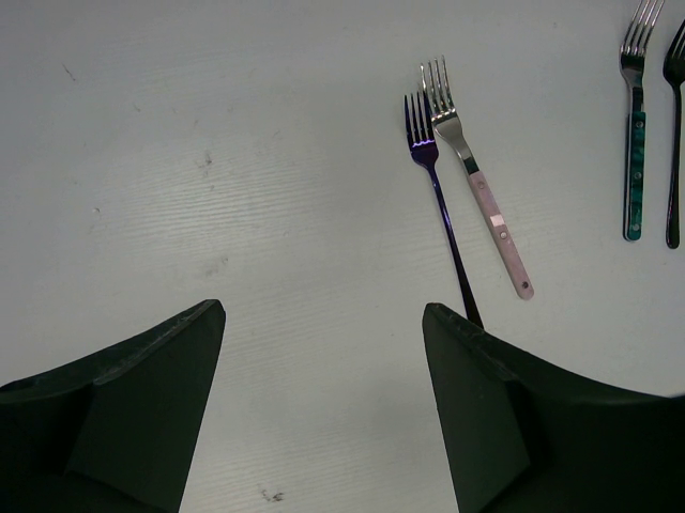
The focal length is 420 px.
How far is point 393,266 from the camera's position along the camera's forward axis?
1.134 feet

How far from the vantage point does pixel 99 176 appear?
33.0cm

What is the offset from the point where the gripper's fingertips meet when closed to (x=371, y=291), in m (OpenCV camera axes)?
(0.033, 0.006, 0.193)

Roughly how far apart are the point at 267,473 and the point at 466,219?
0.860 ft

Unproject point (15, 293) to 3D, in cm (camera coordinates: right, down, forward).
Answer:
(-24.9, 2.3, 31.9)

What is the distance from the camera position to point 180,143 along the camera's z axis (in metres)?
0.337

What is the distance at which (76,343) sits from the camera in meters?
0.320

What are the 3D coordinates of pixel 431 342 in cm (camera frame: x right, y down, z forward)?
(3.1, 2.7, 14.1)

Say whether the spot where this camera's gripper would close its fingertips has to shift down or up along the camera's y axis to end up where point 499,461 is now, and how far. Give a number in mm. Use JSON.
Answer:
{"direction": "down", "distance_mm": 22}

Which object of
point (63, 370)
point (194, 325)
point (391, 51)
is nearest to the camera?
point (63, 370)

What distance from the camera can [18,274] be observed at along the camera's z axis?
320 millimetres

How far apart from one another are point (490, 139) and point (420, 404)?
23.3cm

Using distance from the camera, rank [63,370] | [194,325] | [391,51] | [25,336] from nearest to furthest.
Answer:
[63,370], [194,325], [25,336], [391,51]

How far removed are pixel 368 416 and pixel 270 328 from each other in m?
0.106

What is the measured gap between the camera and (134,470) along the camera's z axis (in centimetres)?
8.7

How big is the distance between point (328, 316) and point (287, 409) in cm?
8.0

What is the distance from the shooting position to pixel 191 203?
33.5 centimetres

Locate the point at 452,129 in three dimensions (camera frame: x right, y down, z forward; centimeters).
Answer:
(9.7, -11.4, 35.4)

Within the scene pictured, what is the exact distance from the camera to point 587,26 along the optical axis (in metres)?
0.375

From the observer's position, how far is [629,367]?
357 millimetres

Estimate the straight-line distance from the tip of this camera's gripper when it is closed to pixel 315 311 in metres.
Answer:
0.190

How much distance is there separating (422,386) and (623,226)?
228mm

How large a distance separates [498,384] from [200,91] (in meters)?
0.340

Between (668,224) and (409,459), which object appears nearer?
(409,459)

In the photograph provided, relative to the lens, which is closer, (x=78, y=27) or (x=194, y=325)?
(x=194, y=325)

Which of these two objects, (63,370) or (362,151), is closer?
(63,370)

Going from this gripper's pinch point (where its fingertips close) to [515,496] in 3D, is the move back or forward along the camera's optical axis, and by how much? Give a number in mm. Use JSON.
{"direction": "back", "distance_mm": 72}
